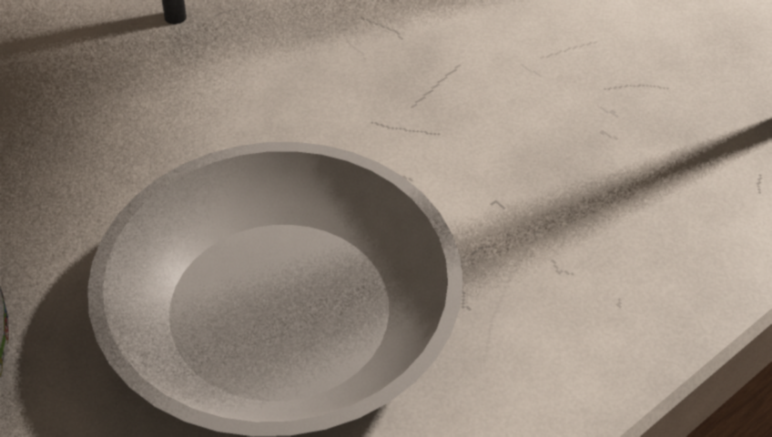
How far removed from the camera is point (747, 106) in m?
0.29

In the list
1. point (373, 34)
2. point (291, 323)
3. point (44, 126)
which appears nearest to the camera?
point (291, 323)

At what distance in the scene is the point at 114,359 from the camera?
0.697 ft

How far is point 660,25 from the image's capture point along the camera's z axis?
30.7 centimetres

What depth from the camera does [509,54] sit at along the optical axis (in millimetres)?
298

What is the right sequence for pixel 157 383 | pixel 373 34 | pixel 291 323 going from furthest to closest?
pixel 373 34 → pixel 291 323 → pixel 157 383

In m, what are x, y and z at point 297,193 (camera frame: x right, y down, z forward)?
(-0.020, -0.006, 0.252)

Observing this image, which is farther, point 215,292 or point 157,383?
point 215,292

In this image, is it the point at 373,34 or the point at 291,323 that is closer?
the point at 291,323

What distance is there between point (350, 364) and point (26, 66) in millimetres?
127

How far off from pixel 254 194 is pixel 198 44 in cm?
6.5

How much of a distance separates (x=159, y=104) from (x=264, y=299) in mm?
71

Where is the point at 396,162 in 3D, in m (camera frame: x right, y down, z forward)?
(0.003, -0.014, 0.270)

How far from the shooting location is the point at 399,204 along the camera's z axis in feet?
0.80

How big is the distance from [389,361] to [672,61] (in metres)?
0.13

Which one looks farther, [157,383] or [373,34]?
[373,34]

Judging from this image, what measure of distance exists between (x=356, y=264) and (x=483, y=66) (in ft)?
0.26

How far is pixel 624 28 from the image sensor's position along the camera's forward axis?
1.004 feet

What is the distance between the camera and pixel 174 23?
30.2cm

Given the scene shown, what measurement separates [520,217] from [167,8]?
112mm

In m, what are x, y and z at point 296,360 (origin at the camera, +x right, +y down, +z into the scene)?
(-0.018, 0.029, 0.227)

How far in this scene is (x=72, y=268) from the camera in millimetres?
247

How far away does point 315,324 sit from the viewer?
9.18 inches
